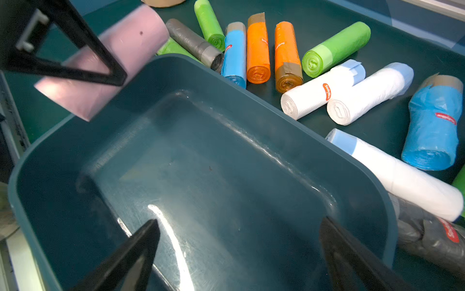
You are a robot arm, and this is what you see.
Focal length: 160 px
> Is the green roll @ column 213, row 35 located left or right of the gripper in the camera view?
left
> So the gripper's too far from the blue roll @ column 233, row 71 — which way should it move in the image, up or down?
up
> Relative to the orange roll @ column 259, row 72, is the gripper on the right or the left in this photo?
left
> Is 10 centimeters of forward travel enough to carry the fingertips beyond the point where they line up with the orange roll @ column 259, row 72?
no
